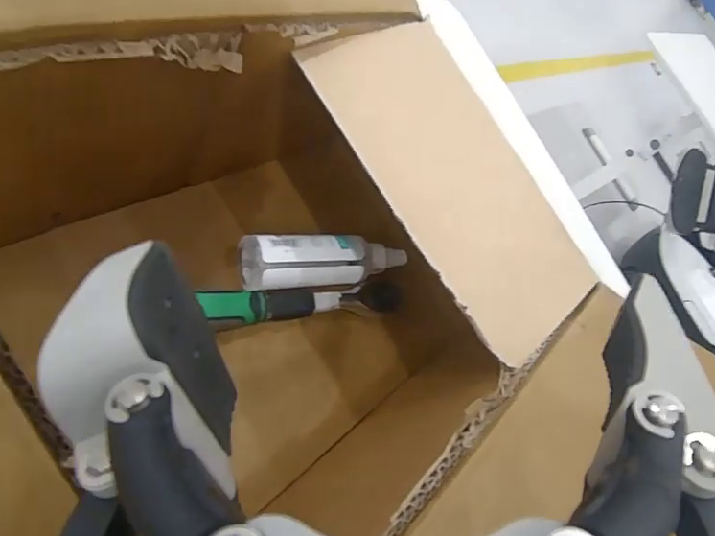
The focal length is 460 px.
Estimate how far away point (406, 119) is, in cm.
28.4
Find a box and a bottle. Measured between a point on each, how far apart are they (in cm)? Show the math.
Box: at (91, 34), depth: about 17.9 cm
Bottle: at (312, 259), depth: about 32.8 cm
Gap in the image plane: about 11.0 cm
Depth gap = 32.8 - 17.9 = 14.9 cm
Distance = sqrt(gap in the image plane^2 + depth gap^2) = sqrt(11.0^2 + 14.9^2) = 18.5 cm
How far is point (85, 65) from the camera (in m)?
0.186
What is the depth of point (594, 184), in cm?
165.7
